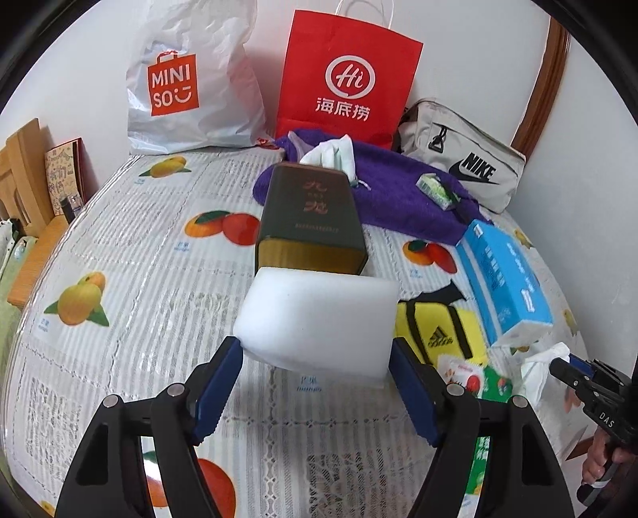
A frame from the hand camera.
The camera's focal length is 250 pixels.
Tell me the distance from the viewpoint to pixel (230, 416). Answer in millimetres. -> about 134 mm
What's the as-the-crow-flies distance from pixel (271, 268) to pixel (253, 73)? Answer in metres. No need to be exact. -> about 0.37 m
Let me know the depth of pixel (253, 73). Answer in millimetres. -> about 290 mm
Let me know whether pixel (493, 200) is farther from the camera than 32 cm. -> yes
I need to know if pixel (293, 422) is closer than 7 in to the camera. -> yes
